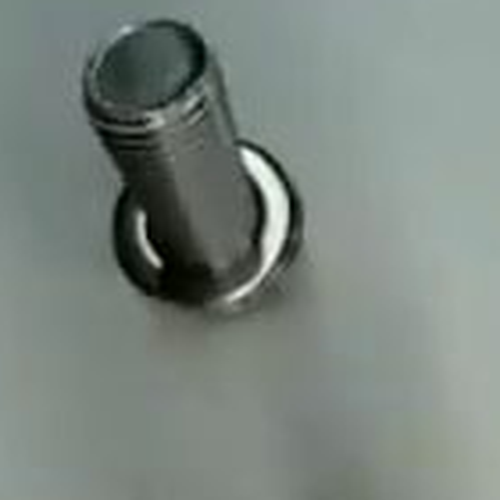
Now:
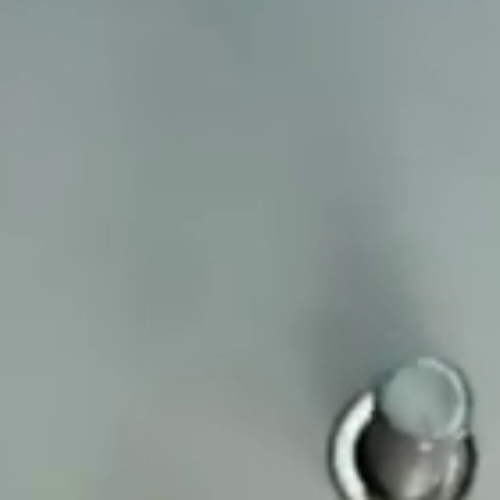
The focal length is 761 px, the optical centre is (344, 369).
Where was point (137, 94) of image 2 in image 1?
out of view
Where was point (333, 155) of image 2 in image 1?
out of view
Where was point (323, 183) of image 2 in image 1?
out of view
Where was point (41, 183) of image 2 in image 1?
out of view
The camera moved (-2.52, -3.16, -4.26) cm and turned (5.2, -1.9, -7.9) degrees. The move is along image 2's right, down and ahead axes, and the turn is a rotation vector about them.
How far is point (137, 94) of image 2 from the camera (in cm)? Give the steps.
In image 1: out of view, so can't triangulate
Estimated depth ≈ 23.9 cm
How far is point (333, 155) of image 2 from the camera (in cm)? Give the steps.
In image 1: out of view, so can't triangulate
Estimated depth ≈ 23.0 cm
